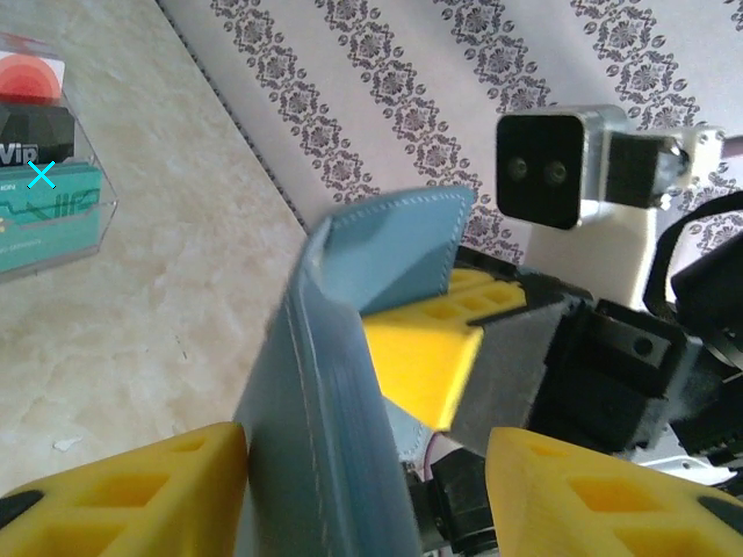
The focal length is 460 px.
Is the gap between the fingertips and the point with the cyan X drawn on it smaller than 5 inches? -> nope
